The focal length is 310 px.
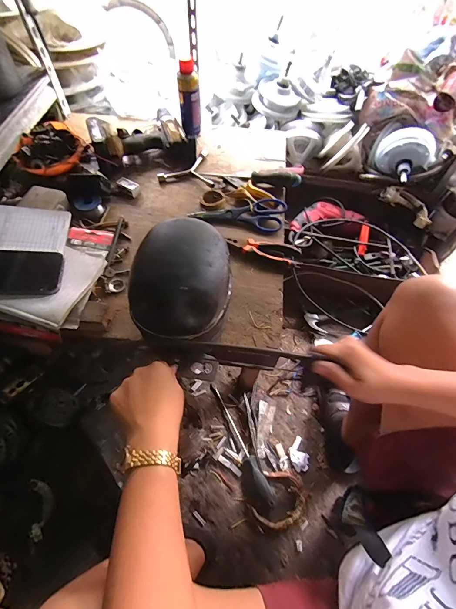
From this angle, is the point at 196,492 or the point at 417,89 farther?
the point at 417,89

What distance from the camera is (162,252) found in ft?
1.330

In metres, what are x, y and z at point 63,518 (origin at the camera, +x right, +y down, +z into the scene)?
(-0.370, 0.481, 0.698)

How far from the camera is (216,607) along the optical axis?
32.4 cm

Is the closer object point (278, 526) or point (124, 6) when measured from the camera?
point (278, 526)

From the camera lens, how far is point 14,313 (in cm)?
49.3

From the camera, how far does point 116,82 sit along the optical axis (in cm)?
94.2

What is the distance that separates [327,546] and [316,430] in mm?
230

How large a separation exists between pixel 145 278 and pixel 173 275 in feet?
0.128

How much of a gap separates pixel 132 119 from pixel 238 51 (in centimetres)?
40.6

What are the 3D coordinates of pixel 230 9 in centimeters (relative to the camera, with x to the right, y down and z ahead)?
(0.7, -87.8, 92.6)

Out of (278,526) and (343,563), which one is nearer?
(343,563)

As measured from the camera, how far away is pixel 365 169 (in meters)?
0.955

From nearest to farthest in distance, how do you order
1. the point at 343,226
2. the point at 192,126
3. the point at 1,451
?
1. the point at 1,451
2. the point at 192,126
3. the point at 343,226

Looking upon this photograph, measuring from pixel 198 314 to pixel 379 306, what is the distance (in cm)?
68.3

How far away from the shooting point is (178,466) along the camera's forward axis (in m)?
0.317

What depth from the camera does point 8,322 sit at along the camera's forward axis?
509 mm

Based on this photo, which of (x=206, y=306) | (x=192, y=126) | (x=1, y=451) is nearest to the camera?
(x=206, y=306)

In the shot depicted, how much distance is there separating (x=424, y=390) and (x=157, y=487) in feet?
1.019

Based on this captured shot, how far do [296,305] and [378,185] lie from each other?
0.433 metres

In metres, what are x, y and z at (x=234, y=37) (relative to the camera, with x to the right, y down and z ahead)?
(0.021, -0.813, 0.946)

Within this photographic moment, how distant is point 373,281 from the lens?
866 mm

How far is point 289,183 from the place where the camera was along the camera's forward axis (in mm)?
717
